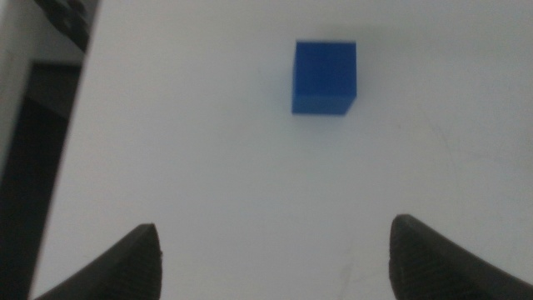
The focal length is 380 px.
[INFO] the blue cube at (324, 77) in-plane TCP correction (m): 0.042 right, 0.014 up
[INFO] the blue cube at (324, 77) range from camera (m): 0.300
